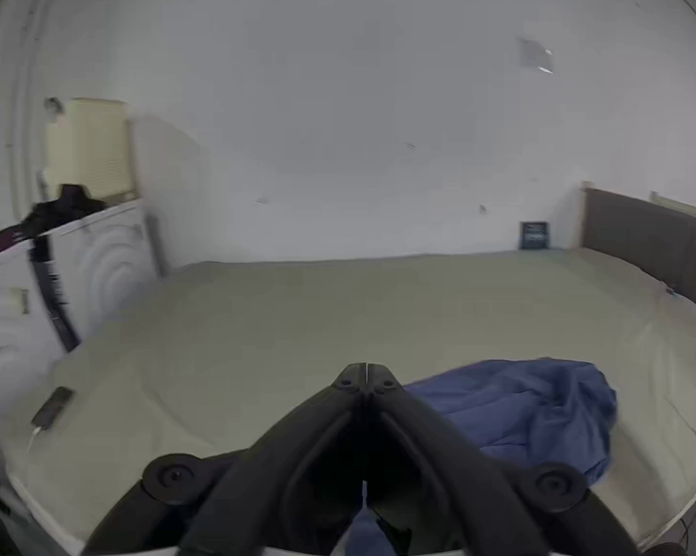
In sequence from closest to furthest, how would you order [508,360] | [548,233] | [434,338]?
[508,360]
[434,338]
[548,233]

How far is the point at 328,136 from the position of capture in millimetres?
1025

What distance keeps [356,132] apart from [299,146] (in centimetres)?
24.5

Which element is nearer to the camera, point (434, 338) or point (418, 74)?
point (434, 338)

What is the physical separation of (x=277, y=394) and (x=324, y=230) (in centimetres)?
82.7

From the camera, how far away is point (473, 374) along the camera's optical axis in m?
0.450

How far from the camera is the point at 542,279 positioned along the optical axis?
2.667 ft

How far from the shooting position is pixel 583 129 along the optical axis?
918 millimetres

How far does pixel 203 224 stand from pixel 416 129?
106.0 cm

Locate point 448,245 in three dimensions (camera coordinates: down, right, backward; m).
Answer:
(-0.146, 0.457, -1.193)

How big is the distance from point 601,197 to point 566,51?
2.652 feet

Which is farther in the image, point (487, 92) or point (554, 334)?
point (487, 92)

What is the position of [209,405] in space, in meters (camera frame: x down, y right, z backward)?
(0.242, -0.260, -0.442)

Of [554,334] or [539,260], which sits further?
[539,260]

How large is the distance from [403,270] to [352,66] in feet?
2.846

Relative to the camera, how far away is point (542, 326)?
57.4 cm

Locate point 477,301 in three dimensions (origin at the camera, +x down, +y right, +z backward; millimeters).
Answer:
(74, 373, -739)

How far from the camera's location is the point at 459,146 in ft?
3.340

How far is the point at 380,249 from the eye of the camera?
1208 mm

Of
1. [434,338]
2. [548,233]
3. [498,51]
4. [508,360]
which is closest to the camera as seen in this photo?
[508,360]

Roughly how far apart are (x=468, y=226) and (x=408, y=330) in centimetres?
74.3

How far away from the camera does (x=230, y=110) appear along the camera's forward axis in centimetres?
97.7

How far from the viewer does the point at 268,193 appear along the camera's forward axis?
112.8 cm
